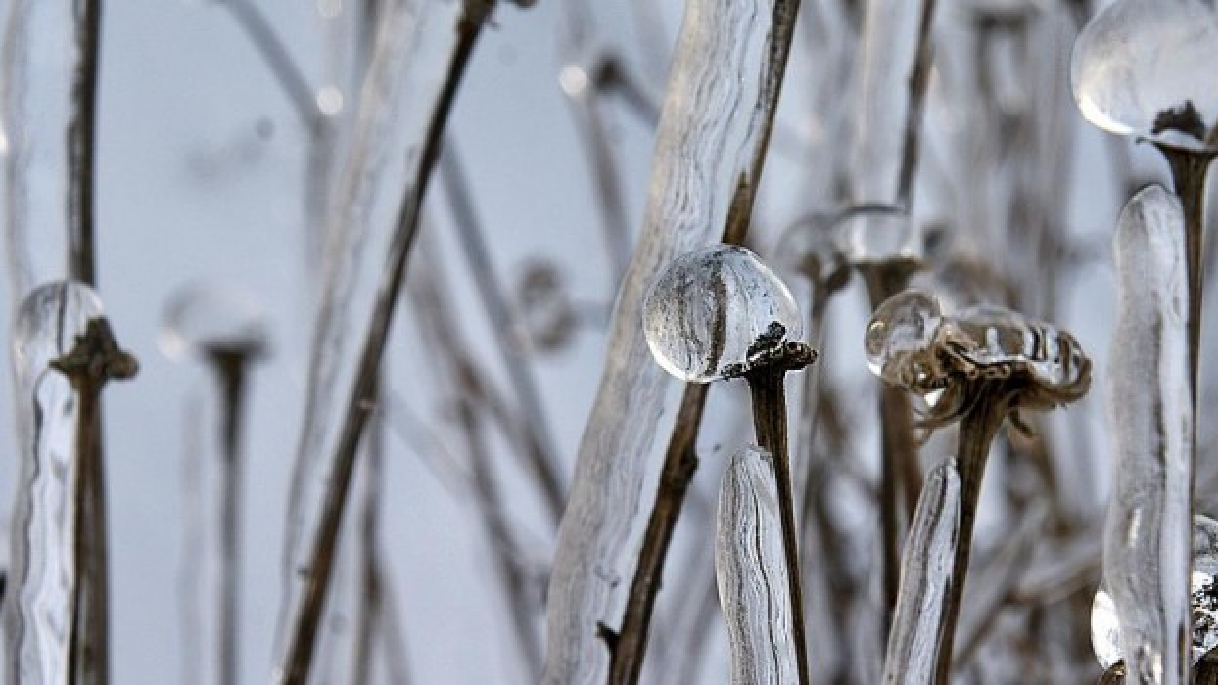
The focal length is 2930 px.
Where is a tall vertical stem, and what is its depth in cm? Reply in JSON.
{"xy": [1193, 239], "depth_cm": 22.8}
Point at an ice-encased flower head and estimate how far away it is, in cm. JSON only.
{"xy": [972, 355], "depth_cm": 24.8}
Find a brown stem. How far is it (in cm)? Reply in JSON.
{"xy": [893, 447], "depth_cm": 30.1}
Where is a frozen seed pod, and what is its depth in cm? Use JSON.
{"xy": [717, 314], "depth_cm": 22.9}
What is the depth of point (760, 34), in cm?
26.0
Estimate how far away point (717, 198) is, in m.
0.263
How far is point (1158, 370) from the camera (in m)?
0.226
